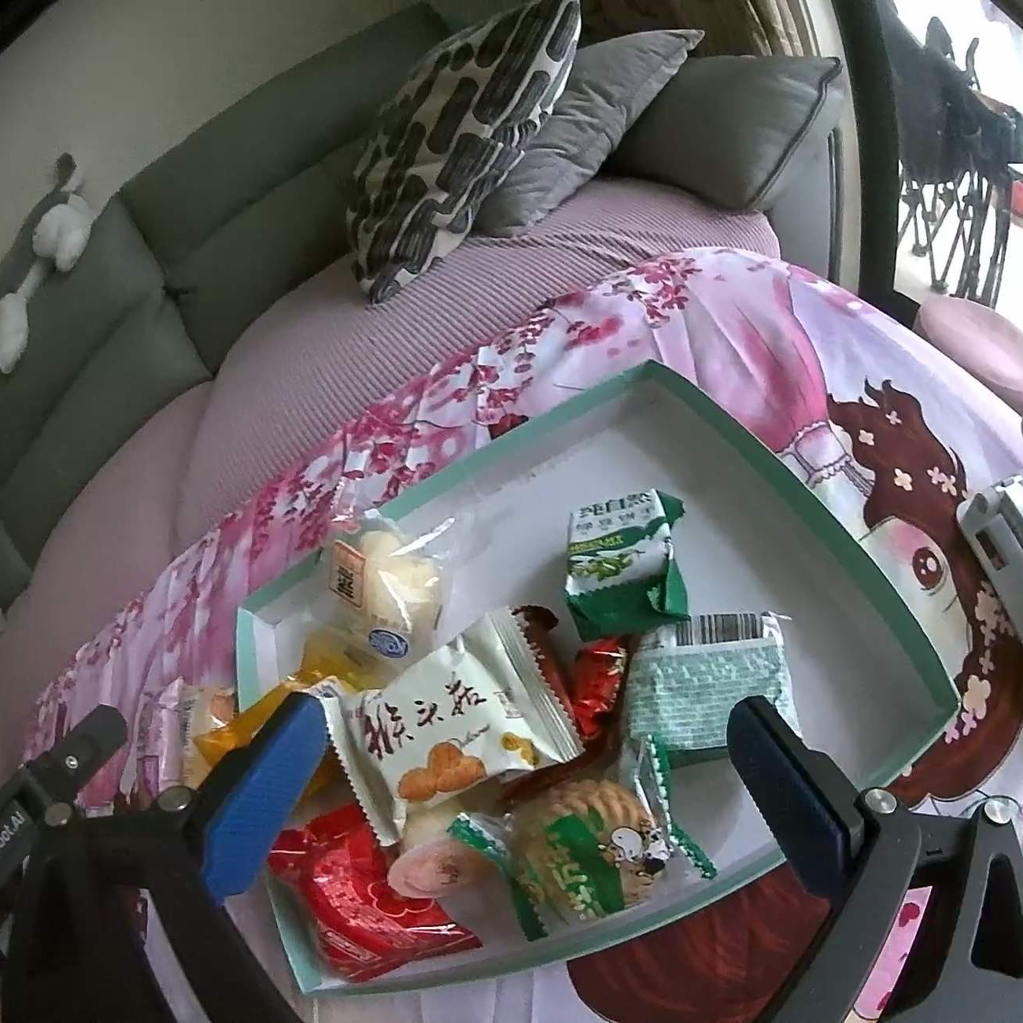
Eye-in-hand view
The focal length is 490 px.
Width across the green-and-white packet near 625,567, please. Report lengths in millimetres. It measures about 39 millimetres.
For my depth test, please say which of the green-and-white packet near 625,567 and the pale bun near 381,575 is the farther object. Probably the pale bun.
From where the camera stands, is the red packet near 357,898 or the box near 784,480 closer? Going with the red packet.
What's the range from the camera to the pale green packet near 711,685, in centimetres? 15.6 centimetres.
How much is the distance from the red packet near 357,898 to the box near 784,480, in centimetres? roughly 25.0 centimetres
